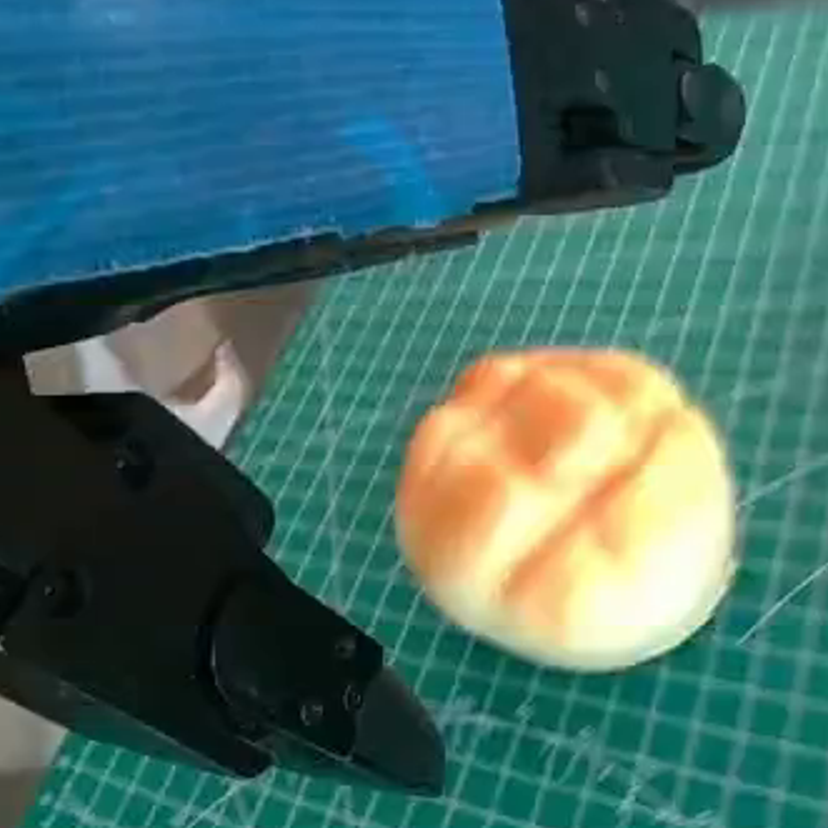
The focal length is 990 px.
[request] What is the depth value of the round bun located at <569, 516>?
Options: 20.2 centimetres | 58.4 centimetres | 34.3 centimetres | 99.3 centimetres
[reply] 20.2 centimetres
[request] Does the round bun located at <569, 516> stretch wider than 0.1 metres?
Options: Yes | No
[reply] No
